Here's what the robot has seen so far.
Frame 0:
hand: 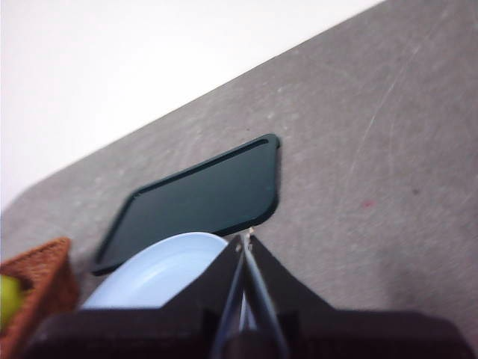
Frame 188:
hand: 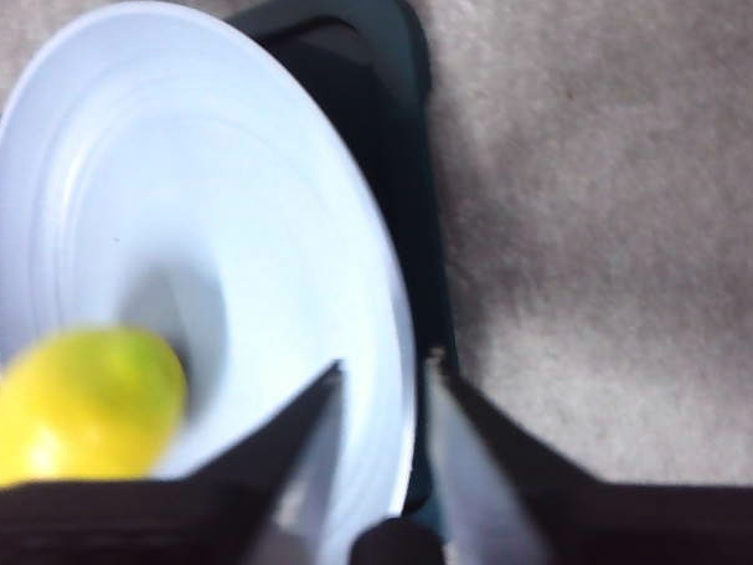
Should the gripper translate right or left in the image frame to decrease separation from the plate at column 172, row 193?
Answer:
left
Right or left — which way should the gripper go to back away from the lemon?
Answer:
right
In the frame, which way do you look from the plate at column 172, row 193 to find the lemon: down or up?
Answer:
down
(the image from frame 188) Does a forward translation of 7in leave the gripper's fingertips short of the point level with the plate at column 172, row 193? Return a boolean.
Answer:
false
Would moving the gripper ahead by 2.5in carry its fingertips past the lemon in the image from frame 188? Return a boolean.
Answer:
true
